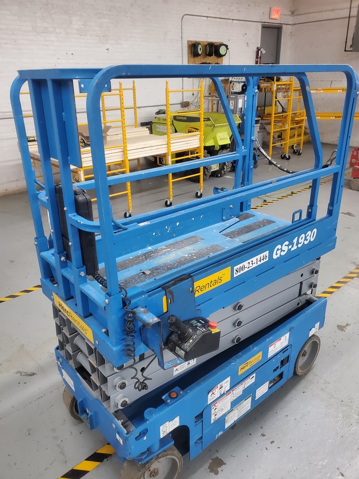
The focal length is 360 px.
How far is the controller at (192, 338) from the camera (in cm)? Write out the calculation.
Edges: (166, 340), (219, 340)
True size: about 21.9 cm
Size in the image = 219 - 166 = 53 px
Distance from the camera = focal length * true size / size in the image = 360 * 21.9 / 53 = 148.8 cm
